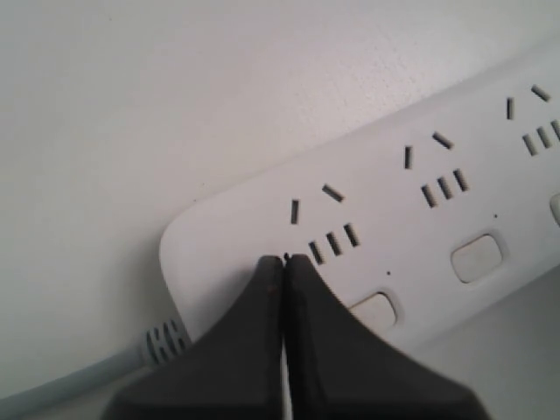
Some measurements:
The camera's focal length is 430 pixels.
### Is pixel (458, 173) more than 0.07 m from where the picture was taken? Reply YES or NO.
YES

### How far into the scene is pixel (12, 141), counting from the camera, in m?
About 0.149 m

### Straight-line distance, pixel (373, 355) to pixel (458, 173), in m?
About 0.094 m

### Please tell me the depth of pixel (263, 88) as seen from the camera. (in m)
About 0.164 m

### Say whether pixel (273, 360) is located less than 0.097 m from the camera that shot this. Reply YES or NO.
YES

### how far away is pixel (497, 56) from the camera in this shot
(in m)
About 0.182 m

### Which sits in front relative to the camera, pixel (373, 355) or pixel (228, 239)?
Pixel (373, 355)

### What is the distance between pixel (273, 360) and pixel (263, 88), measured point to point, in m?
About 0.117 m

